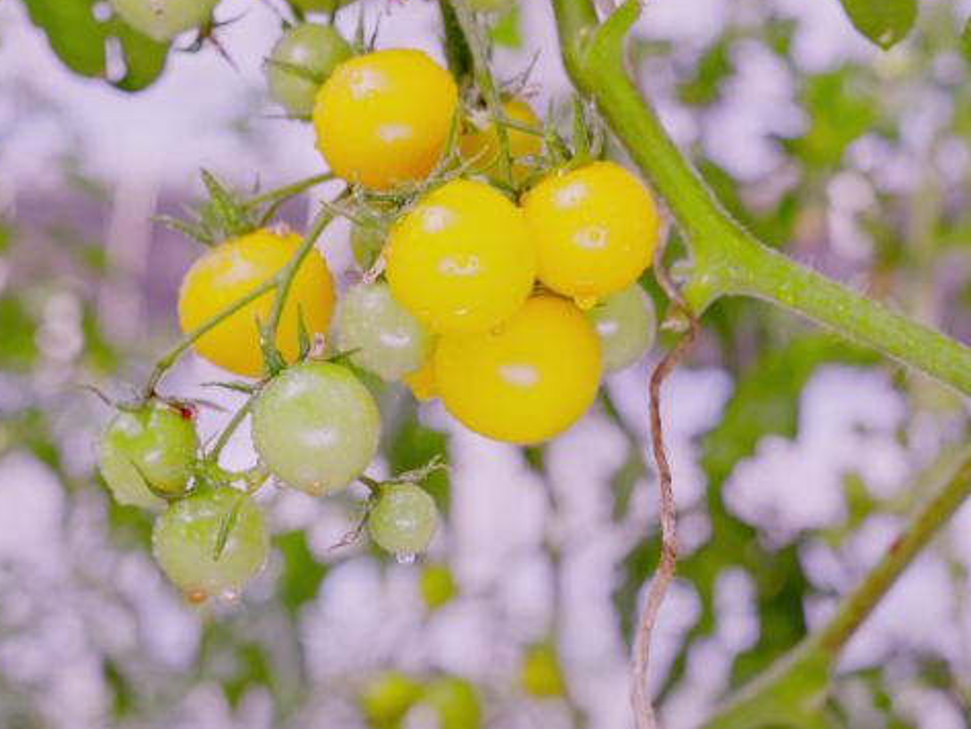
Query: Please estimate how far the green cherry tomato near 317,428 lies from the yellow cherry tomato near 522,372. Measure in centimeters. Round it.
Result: 4 cm
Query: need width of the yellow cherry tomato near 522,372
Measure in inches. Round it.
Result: 1 in
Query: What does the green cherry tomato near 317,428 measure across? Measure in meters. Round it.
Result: 0.02 m
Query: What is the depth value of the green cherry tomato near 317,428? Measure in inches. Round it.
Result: 14 in
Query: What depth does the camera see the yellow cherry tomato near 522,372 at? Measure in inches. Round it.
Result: 15 in
